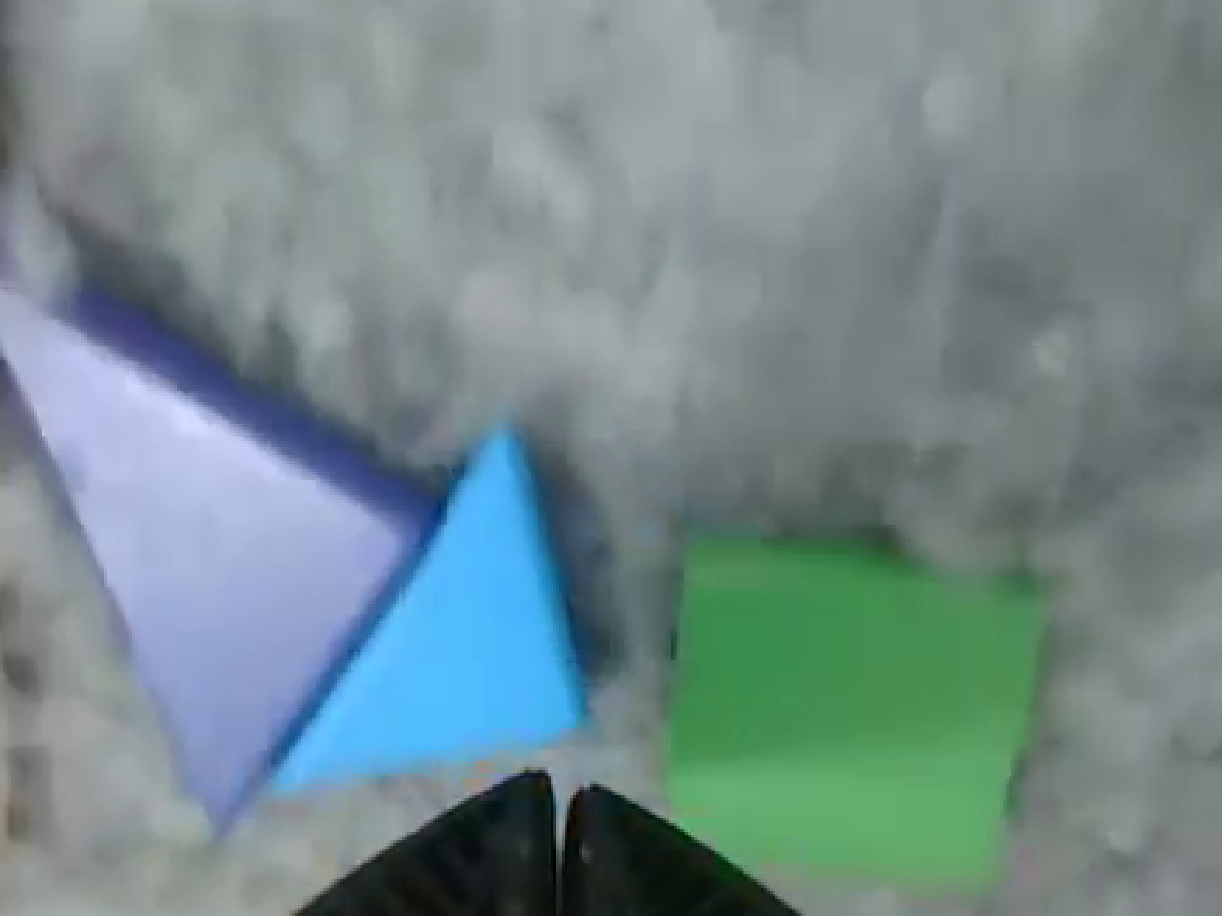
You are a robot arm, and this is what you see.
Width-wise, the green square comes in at 1.4in.
